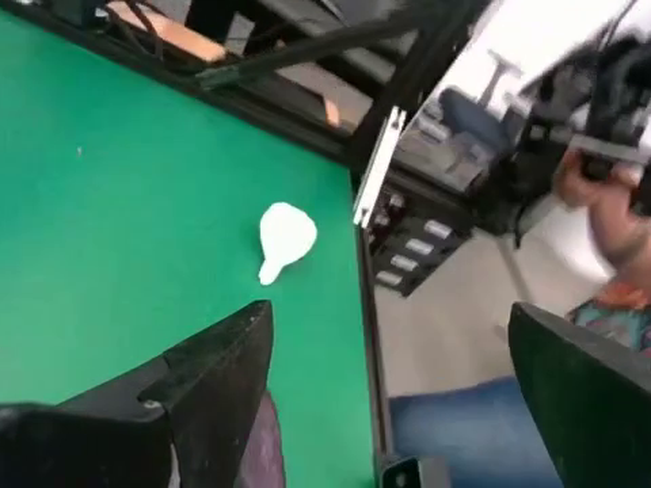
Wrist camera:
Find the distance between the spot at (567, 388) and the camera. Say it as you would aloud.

eight centimetres

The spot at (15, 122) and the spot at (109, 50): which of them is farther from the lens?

the spot at (109, 50)

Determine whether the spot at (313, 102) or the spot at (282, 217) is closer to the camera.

the spot at (282, 217)

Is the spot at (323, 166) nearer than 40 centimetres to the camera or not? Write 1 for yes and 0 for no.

0

